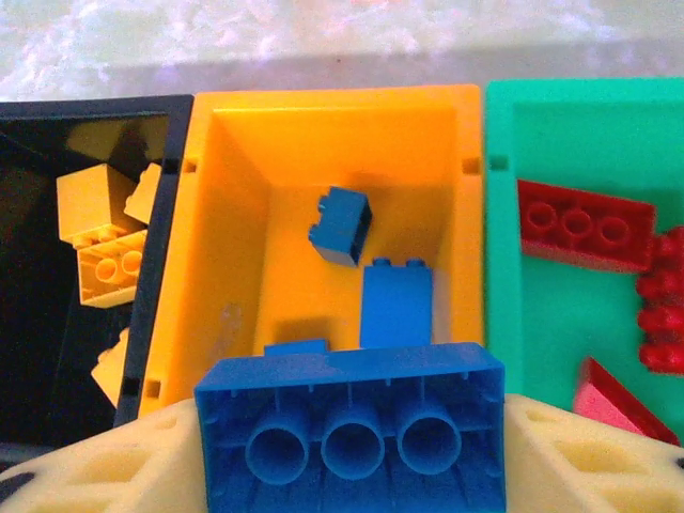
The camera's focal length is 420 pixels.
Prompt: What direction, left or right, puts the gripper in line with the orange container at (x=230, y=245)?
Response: left

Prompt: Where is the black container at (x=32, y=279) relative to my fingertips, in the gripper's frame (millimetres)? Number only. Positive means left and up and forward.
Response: +175, -35, +133

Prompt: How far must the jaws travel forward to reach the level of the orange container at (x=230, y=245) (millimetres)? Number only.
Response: 110

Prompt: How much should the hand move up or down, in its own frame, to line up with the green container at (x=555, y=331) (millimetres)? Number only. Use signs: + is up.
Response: -47

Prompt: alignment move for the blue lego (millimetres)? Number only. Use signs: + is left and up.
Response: +0, +12

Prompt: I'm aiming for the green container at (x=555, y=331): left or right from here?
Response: right

